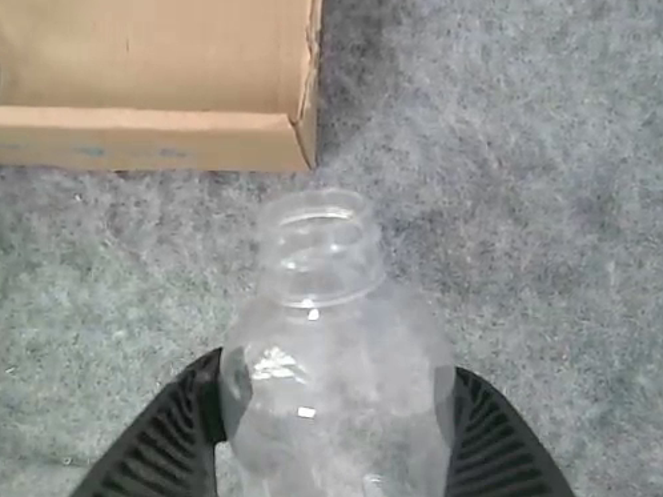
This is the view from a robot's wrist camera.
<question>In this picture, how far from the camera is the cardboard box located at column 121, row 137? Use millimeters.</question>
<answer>161 millimeters</answer>
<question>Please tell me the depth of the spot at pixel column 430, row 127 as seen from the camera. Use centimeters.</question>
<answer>19.8 centimeters</answer>
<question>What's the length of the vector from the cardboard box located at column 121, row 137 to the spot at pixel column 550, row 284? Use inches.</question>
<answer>5.3 inches</answer>
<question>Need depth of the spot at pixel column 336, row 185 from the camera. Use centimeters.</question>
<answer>20.0 centimeters</answer>
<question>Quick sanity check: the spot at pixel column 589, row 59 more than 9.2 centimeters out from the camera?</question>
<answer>yep</answer>
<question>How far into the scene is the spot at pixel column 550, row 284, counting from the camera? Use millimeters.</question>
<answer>191 millimeters</answer>
